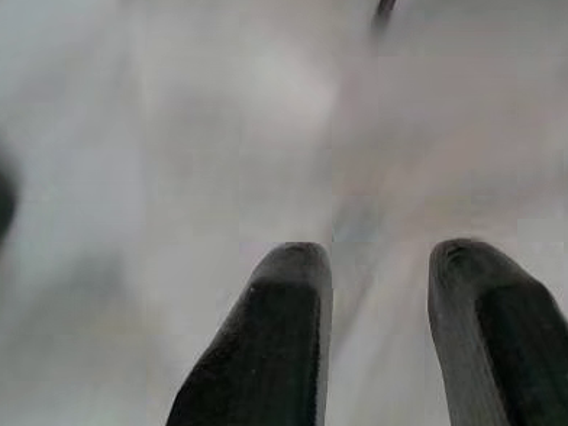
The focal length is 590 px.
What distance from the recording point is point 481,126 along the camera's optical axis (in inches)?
30.65

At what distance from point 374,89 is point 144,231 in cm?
36.7

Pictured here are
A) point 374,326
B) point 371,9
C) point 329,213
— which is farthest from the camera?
point 371,9

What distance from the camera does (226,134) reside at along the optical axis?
819 millimetres

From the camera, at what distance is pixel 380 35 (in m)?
0.833

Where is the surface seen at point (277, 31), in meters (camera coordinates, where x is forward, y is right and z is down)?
(0.856, -0.008, -0.260)

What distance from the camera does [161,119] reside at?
0.841m

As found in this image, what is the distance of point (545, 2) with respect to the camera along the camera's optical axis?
817 millimetres

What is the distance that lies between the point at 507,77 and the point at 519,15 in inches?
4.00

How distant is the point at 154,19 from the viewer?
2.928 ft

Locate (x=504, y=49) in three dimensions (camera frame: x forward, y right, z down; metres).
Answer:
(0.804, 0.310, -0.228)

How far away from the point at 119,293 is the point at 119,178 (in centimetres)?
15.6

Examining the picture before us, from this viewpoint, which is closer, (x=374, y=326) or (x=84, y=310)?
(x=374, y=326)

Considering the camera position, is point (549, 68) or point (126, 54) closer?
point (549, 68)

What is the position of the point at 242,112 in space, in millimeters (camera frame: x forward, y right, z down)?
(825, -55, -137)

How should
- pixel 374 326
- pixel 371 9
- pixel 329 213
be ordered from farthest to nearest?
pixel 371 9 > pixel 329 213 > pixel 374 326

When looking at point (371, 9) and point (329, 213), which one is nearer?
point (329, 213)

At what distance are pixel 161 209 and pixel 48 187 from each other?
0.171 metres

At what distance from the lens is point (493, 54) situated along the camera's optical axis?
805mm

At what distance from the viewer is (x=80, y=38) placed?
2.961 feet

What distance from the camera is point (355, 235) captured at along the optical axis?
74.7 cm

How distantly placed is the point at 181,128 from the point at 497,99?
435 mm

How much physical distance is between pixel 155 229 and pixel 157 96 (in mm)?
193
